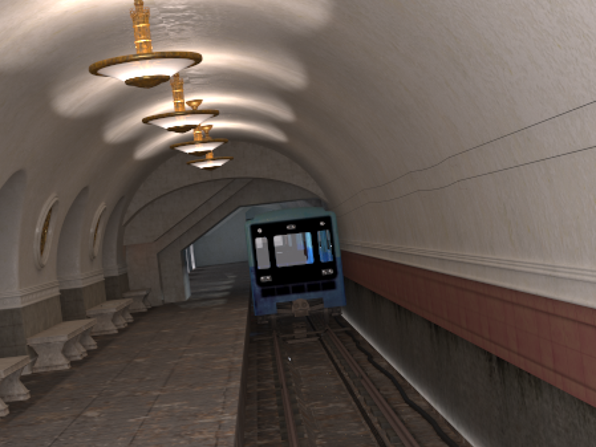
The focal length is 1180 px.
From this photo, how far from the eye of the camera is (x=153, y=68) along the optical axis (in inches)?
395

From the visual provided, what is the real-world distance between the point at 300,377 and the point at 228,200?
34.9 ft

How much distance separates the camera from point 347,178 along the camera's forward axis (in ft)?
71.3

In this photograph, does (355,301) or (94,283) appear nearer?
(94,283)

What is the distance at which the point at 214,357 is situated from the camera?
16383mm

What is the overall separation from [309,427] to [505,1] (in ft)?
34.4

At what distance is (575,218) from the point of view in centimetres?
765

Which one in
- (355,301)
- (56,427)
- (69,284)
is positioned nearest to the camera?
(56,427)

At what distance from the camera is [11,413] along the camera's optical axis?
12.8m

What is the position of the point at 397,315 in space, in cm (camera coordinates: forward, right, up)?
(1969, 164, -152)

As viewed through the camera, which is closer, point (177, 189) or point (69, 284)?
point (69, 284)

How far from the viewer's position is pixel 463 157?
10538 mm

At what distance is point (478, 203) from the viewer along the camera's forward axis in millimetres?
10674

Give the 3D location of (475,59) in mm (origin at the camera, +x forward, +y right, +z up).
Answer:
(8184, 1219, 1133)

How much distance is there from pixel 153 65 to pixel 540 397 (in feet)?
14.0

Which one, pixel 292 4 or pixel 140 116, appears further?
pixel 140 116

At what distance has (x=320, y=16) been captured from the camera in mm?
10679

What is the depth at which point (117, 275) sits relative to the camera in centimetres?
2883

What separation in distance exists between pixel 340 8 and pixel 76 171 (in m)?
10.4

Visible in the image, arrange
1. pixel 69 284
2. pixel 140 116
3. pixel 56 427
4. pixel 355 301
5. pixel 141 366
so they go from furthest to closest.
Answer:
pixel 355 301 → pixel 69 284 → pixel 140 116 → pixel 141 366 → pixel 56 427

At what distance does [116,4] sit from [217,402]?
4099 mm

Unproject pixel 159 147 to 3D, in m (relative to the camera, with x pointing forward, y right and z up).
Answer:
(25.92, -3.06, 1.68)

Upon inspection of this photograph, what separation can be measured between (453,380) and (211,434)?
16.7ft
